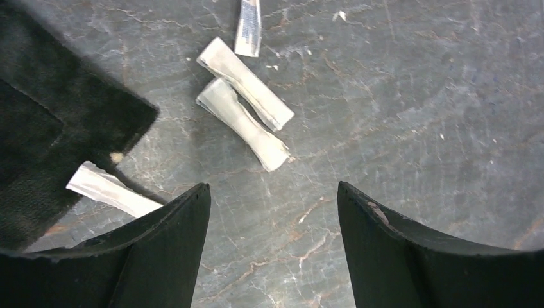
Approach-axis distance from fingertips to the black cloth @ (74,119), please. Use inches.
about 2.3 in

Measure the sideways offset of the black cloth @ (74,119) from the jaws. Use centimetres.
13.6 cm left

